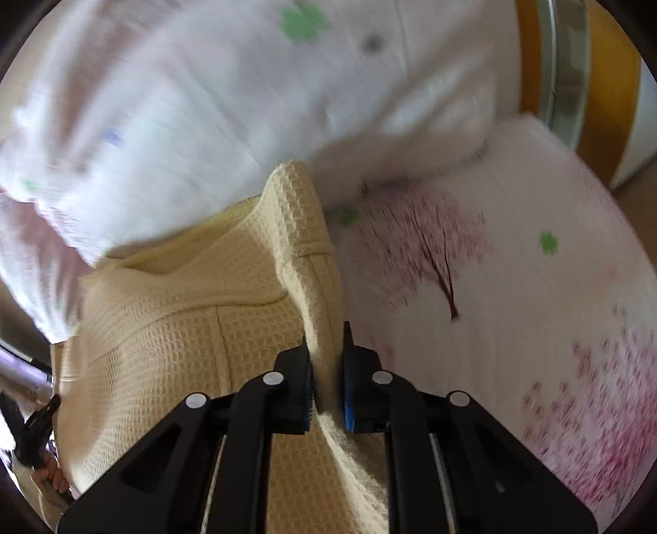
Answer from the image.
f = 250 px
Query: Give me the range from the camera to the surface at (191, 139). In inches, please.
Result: 5.5in
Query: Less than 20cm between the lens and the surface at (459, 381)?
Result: yep
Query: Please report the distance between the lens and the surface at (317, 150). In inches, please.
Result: 7.2in
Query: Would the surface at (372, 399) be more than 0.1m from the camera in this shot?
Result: nope
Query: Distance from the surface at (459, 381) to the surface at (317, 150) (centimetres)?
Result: 19.5cm
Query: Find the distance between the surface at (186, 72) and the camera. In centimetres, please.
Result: 9.8cm
